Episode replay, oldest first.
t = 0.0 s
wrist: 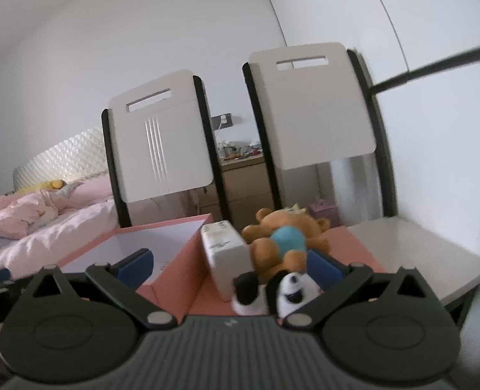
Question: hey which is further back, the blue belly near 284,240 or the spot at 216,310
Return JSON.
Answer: {"answer": "blue belly near 284,240"}

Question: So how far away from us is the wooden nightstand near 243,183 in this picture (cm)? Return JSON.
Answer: {"answer_cm": 107.5}

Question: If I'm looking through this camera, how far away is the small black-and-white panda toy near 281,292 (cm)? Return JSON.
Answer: {"answer_cm": 25.6}

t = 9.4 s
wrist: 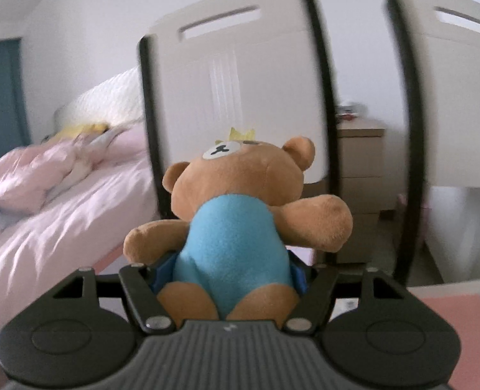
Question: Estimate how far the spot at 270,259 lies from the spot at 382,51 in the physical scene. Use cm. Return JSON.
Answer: {"answer_cm": 125.6}

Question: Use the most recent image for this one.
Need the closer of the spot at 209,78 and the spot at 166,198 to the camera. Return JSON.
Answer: {"answer": "spot at 209,78"}

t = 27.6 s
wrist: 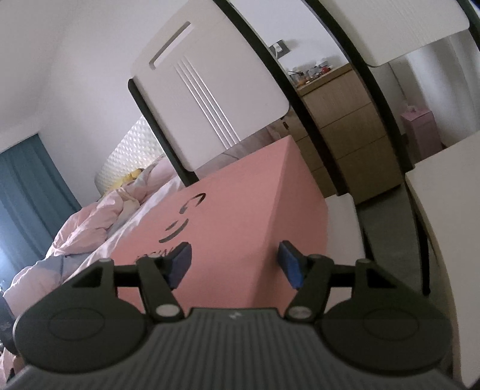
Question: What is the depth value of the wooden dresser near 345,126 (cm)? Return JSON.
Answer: {"answer_cm": 74.8}

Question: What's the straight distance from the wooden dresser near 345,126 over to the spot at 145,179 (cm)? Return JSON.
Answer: {"answer_cm": 102.8}

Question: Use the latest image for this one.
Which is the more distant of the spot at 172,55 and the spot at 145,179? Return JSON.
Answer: {"answer": "spot at 145,179"}

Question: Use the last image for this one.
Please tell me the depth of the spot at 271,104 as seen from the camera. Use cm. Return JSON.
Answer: {"answer_cm": 38.5}

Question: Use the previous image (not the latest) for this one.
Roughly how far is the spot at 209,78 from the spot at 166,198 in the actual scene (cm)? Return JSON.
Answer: {"answer_cm": 24.4}

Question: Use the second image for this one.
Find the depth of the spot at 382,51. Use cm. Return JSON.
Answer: {"answer_cm": 85.2}

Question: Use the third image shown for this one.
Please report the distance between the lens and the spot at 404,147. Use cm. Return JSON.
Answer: {"answer_cm": 29.5}

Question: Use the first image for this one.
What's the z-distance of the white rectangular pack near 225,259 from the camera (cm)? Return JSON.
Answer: {"answer_cm": 31.9}

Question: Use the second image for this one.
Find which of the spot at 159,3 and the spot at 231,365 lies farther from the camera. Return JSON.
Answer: {"answer": "spot at 159,3"}

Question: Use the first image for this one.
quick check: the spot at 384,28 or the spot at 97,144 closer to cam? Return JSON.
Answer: {"answer": "spot at 384,28"}

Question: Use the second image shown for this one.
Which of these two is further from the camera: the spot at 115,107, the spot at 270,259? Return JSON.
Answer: {"answer": "spot at 115,107"}

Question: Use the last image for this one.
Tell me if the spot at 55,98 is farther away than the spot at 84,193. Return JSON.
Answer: {"answer": false}

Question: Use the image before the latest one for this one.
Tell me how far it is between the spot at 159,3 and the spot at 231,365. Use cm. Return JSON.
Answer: {"answer_cm": 167.0}

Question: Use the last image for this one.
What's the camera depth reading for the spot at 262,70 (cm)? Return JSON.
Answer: {"answer_cm": 36.2}

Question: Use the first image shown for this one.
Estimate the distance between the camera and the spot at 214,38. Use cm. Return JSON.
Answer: {"answer_cm": 132.5}

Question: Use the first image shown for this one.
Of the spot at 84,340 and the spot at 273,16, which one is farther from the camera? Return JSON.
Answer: {"answer": "spot at 273,16"}

